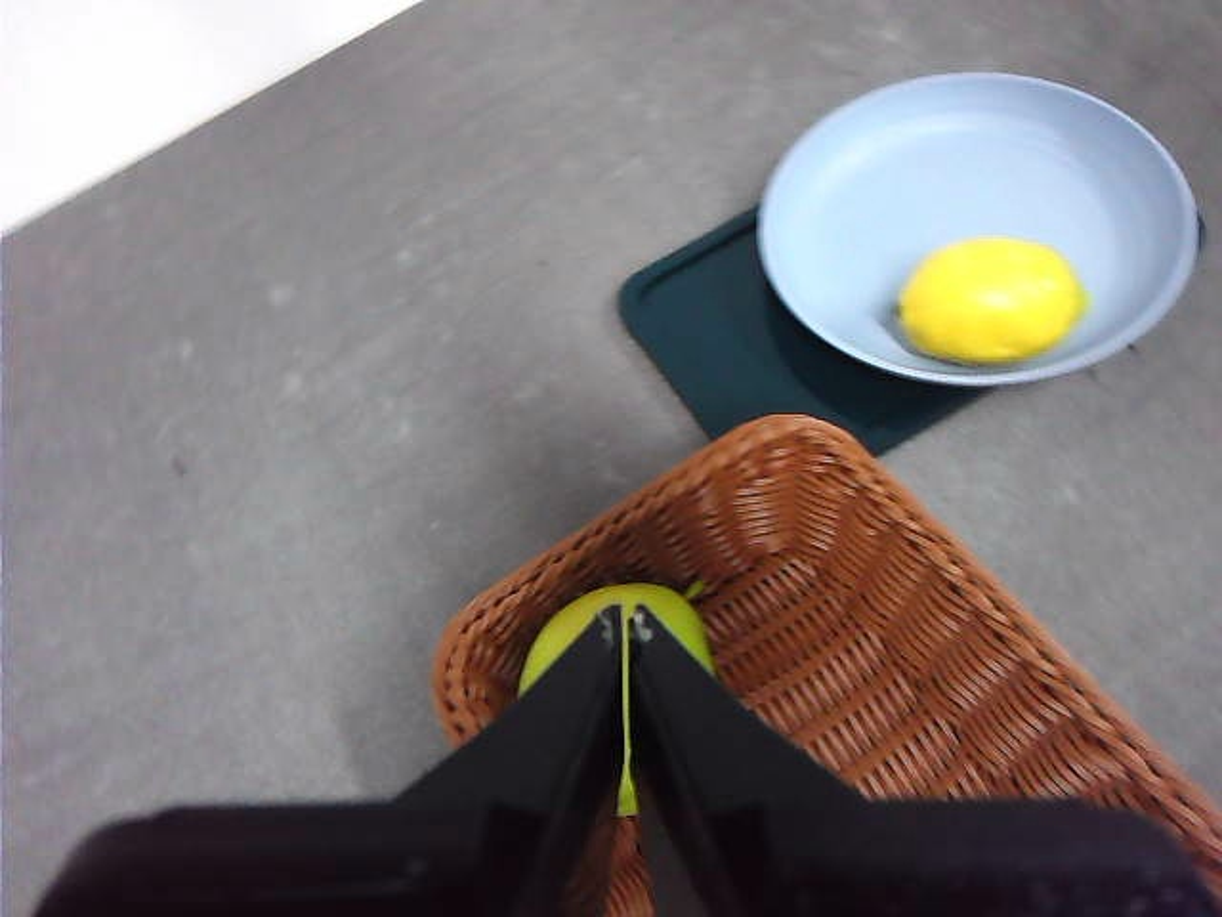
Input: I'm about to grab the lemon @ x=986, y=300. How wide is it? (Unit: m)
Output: ~0.057 m
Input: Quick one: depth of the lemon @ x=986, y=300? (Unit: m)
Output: ~0.388 m
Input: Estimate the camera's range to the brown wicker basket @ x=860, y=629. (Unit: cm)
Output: ~37.1 cm
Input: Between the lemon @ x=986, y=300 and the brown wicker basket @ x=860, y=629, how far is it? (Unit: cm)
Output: ~15.6 cm
